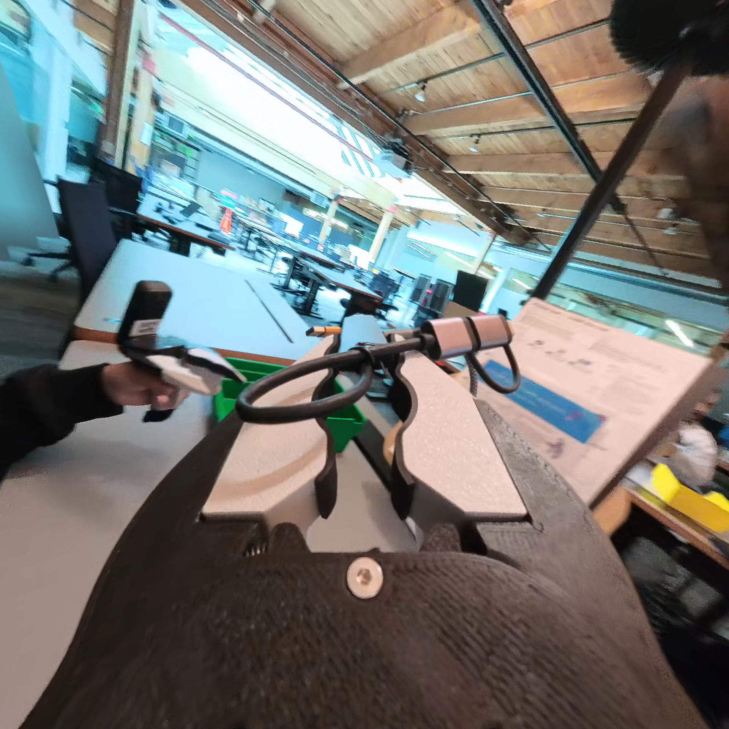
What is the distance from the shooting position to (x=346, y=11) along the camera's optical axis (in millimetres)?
3455

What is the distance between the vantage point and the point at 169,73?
4.760 metres

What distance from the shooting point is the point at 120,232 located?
8.504ft

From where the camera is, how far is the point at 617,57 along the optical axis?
2.596m

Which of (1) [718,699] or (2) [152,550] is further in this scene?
(1) [718,699]

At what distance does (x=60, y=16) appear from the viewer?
14.842 ft

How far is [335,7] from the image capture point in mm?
3455

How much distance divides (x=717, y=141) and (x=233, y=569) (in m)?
3.714

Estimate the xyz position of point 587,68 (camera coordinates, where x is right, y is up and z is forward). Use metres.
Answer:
(2.051, 2.725, 2.816)

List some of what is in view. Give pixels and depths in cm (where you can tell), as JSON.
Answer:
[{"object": "grey metal connector block", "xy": [467, 335], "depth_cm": 12.9}, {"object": "green bin", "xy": [343, 422], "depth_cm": 65.0}, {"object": "orange plug", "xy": [323, 330]}, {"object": "black cable", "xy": [284, 398]}]

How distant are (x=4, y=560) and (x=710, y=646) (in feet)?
7.621

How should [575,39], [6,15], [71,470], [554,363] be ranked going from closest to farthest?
[71,470] → [554,363] → [575,39] → [6,15]

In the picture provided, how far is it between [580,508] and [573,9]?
3.972 metres

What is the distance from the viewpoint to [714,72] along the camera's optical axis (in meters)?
0.747

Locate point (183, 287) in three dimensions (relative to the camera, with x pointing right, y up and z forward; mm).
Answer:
(-749, 318, 1266)

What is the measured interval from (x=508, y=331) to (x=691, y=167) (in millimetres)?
3869

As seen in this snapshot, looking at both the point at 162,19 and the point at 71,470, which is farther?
the point at 162,19

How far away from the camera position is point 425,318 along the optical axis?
4.266m
